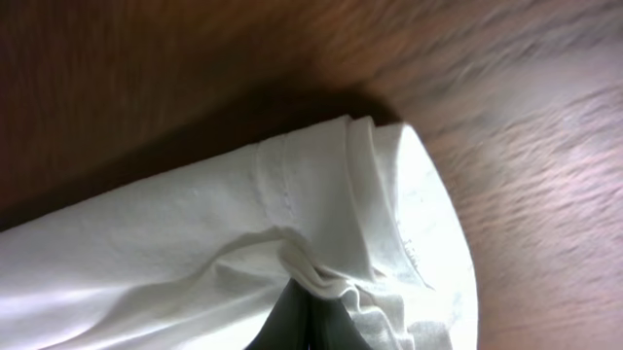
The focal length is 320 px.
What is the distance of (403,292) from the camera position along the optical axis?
0.09 metres

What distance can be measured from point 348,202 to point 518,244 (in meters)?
0.05

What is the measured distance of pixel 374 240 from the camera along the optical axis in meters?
0.08

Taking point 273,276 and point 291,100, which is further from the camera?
point 273,276

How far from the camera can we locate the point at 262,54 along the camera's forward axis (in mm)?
67

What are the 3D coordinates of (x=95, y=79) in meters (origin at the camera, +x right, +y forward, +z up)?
(-0.050, 0.073, 0.022)

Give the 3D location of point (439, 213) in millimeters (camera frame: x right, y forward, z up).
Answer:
(33, 79, -10)

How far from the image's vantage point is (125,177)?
0.286 feet

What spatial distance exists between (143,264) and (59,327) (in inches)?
1.94

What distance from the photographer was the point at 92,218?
8.9 cm

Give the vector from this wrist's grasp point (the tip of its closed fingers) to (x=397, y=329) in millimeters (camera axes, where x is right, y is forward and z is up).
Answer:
(28, 3, -13)

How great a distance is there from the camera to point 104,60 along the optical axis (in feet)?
0.23

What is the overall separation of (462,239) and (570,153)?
31mm

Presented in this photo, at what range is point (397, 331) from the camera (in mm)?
98

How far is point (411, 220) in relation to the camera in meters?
0.08

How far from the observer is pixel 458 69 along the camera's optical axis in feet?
0.21

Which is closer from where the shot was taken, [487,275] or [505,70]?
[505,70]

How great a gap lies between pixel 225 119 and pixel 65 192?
58mm

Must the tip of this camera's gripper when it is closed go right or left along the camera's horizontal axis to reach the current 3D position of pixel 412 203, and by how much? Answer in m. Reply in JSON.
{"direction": "right", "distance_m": 0.026}

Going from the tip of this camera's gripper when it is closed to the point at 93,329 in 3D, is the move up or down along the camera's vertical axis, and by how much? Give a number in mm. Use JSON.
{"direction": "down", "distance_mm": 20}

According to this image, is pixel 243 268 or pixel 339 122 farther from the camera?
pixel 243 268

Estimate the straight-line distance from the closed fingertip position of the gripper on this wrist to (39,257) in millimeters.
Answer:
82

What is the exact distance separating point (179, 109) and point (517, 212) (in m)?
0.09

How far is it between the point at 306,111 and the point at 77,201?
2.98 inches

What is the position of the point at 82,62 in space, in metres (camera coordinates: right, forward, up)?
(-0.052, 0.071, 0.025)
